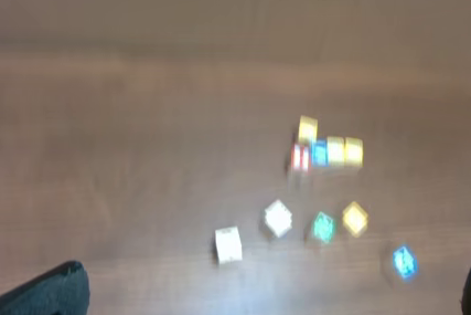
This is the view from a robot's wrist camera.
**Question:** If the whitish block at (228, 245) were pushed sideways until it fit snugly against the yellow cube at (353, 213), which way would it travel in the photo, right or left?
**Answer:** right

**Question:** Held up as a printed transparency and seen from its printed side, which side of the whitish block at (228, 245) would the teal-sided cube at (324, 223) be on, left or right?
**Answer:** right

**Question:** Looking at a transparency of this image from the side where it reads correctly, is the yellow cube at (353, 213) to the left or right?
**Answer:** right

